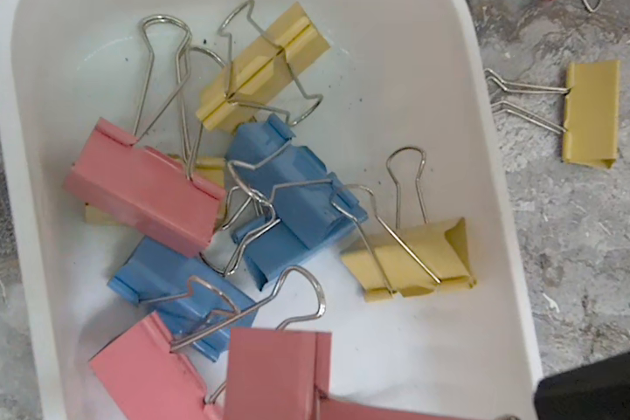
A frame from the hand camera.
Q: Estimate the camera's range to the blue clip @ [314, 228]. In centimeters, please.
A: Roughly 22.7 centimeters.
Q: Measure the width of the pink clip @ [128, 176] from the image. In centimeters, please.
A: Roughly 2.5 centimeters.
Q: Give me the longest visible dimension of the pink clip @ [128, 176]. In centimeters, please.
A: Roughly 5.0 centimeters.
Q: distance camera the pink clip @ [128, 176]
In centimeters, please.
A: Roughly 19.9 centimeters.
